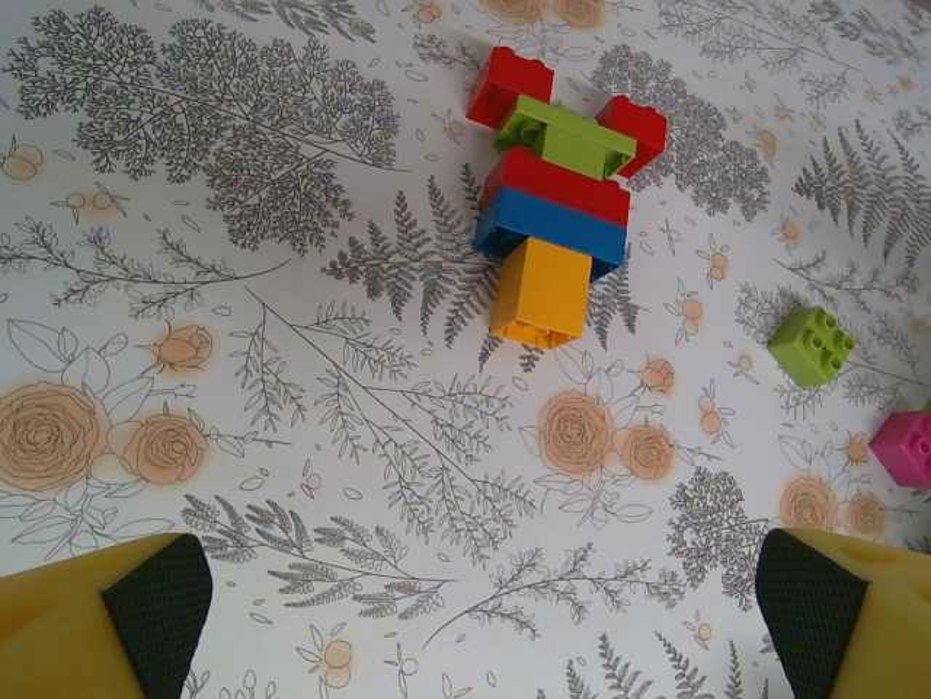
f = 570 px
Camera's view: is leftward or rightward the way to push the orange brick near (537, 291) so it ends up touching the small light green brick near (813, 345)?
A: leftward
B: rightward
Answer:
B
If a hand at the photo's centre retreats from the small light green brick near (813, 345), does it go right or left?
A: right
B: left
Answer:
B
